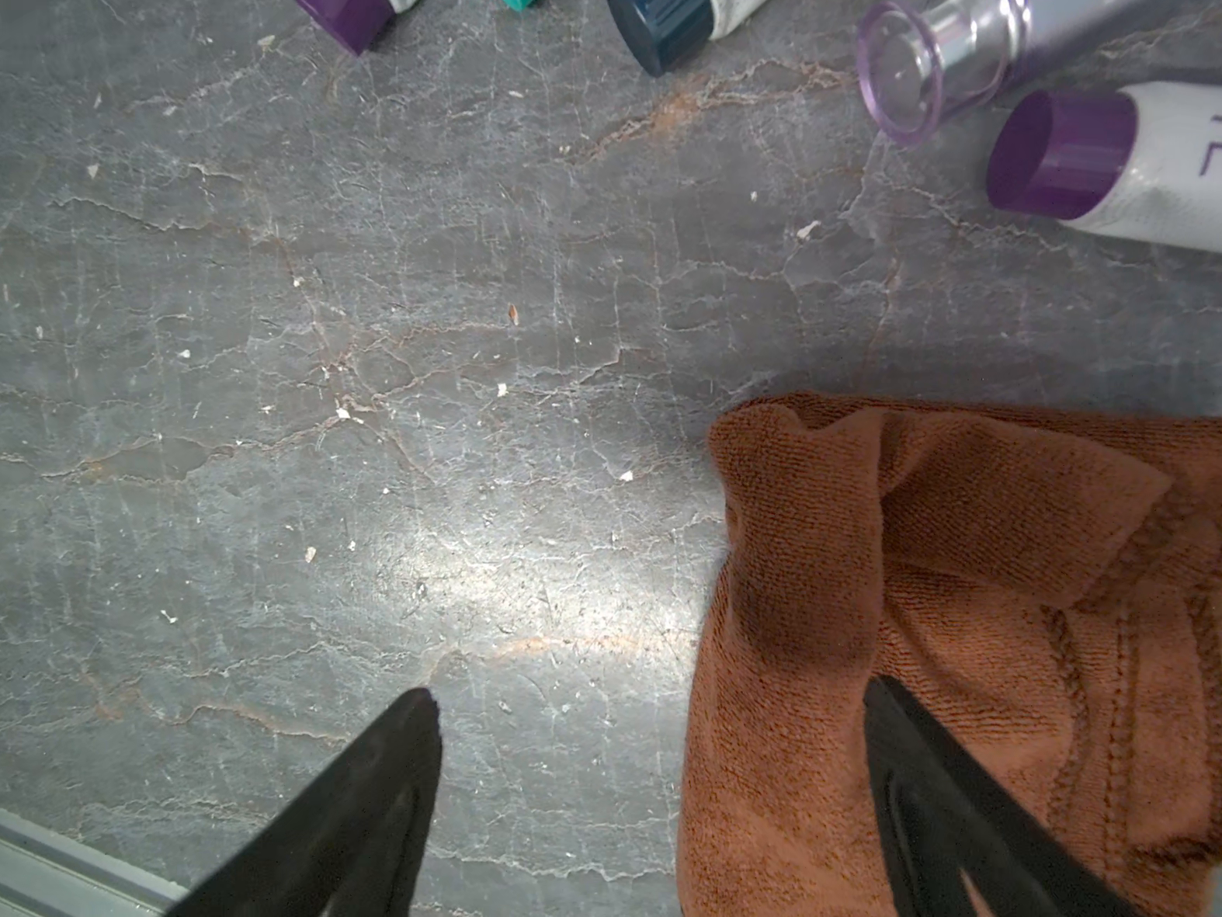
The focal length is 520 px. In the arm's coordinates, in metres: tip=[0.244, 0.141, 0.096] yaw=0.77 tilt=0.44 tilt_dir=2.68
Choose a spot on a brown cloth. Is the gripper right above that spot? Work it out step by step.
Brown cloth: pixel (1001, 556)
Spot straight below the gripper: (688, 584)
Offset right in the image ≈ 0.077 m
Offset up in the image ≈ 0.024 m
Image right, in the arm's axes = (cos(yaw), sin(yaw)) = (cos(0.77), sin(0.77)) = (0.718, 0.696)
Image up, in the arm's axes = (-sin(yaw), cos(yaw)) = (-0.696, 0.718)
Move = offset right × image right + offset up × image up = 0.077 × (0.718, 0.696) + 0.024 × (-0.696, 0.718) = (0.039, 0.071) m
New position = tip + move = (0.244, 0.141) + (0.039, 0.071) = (0.283, 0.212) m
Length of the move = √(0.039² + 0.071²) = 0.081 m
Lined up (within 0.02 m)? 0.081 ≥ 0.02, so no
